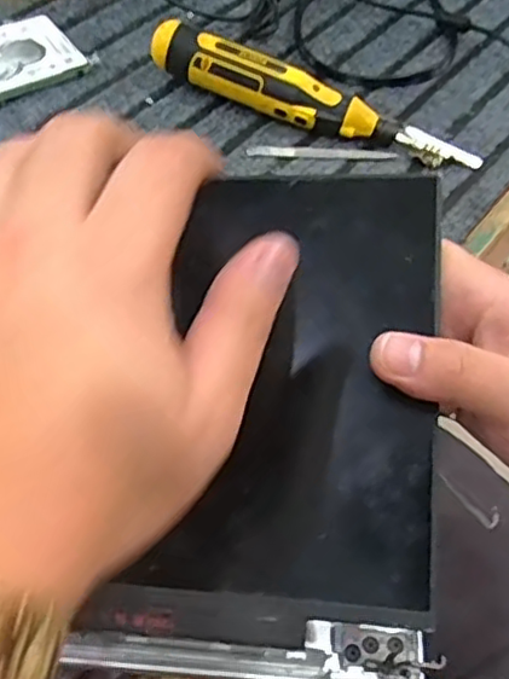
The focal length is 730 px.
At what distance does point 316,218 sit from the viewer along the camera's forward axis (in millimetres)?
316

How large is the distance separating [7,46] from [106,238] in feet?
1.296

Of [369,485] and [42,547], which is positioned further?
[369,485]

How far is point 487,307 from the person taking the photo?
293mm

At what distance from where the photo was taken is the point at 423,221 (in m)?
0.307

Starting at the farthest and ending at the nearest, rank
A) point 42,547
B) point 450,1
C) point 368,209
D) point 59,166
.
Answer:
point 450,1, point 368,209, point 59,166, point 42,547

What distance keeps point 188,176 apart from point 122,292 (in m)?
0.048

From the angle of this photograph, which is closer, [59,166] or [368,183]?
[59,166]

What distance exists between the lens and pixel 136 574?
0.287 meters

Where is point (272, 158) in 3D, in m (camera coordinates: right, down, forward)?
(0.012, -0.122, 0.496)

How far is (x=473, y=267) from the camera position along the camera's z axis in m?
0.298

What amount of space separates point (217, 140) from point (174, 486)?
354mm

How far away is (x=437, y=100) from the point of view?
1.782 feet

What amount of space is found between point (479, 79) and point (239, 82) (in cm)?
19.6

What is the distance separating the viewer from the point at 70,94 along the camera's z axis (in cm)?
51.3

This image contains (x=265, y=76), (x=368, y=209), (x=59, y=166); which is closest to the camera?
(x=59, y=166)

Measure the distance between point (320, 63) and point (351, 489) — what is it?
37.2 cm

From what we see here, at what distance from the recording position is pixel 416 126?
524mm

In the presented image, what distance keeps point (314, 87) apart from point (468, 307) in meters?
0.256

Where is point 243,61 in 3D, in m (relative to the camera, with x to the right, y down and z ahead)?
(-0.007, -0.186, 0.494)

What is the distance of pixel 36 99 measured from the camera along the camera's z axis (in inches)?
19.85

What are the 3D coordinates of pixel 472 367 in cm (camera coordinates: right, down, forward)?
(7.9, 1.0, 26.4)
